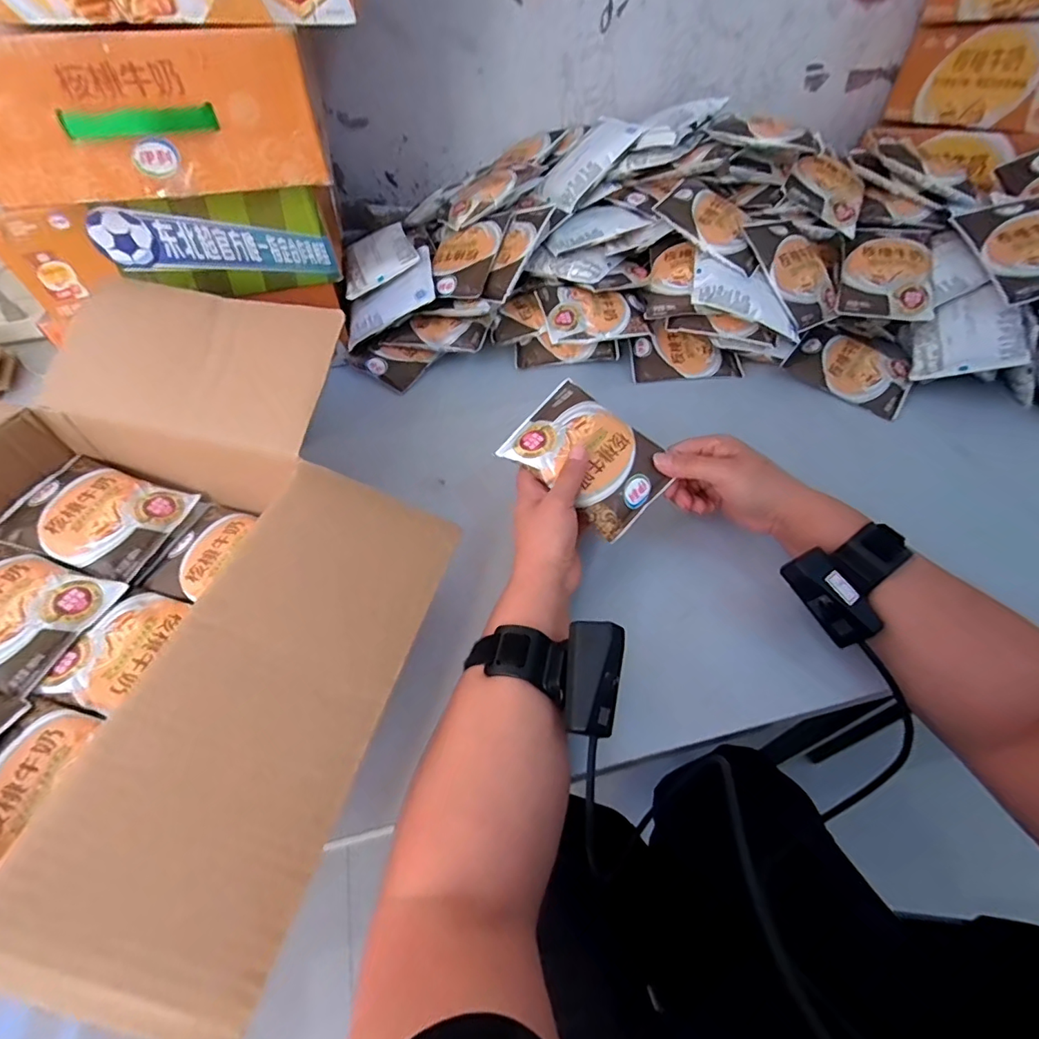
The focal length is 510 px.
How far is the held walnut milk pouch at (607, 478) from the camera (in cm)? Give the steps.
Edges: (529, 415), (647, 506)
True span ~ 12.8 cm
Span in pixels = sqrt((647 - 529)**2 + (506 - 415)**2) = 149 px
Distance from the camera = focal length * true span / span in pixels = 510 * 12.8 / 149 = 43.8 cm
